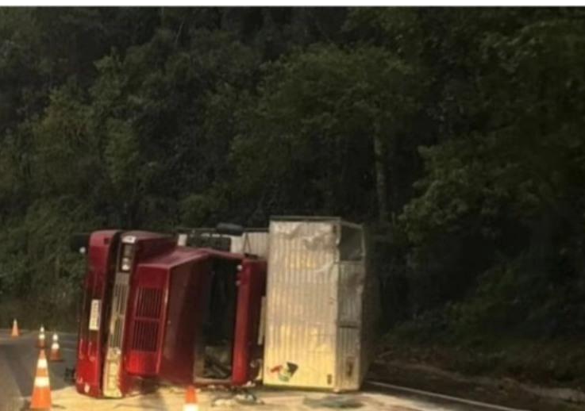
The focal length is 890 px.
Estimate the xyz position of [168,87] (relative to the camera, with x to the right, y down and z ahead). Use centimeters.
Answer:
(-199, -190, 1428)

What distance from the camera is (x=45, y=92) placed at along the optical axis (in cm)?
1557

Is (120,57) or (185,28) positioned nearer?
(185,28)

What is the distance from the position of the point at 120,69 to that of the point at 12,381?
19.6 ft

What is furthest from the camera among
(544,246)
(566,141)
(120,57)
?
(120,57)

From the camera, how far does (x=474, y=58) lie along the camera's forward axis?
1160 centimetres

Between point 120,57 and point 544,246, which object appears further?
point 120,57

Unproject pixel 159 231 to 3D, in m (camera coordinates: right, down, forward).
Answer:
(-1.83, 0.35, 12.10)

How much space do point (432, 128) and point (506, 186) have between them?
1645 mm

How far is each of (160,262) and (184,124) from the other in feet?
13.4

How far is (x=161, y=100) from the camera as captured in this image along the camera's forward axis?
14.5 m

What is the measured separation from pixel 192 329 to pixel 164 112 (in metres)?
5.20

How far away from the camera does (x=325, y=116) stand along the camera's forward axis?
12.5m

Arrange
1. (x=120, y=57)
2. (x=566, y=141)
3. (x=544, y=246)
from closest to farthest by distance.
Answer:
1. (x=566, y=141)
2. (x=544, y=246)
3. (x=120, y=57)

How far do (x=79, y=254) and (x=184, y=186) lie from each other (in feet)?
6.28

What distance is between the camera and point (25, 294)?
19.2 metres

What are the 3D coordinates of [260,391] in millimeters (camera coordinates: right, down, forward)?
(-378, 2227, 10520)

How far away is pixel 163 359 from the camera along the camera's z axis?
9.92 m

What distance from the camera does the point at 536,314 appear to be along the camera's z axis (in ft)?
40.5

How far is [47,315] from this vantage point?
1738 cm

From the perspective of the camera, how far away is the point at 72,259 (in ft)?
50.3

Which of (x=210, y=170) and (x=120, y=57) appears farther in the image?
(x=120, y=57)

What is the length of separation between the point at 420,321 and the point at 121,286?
4835 millimetres
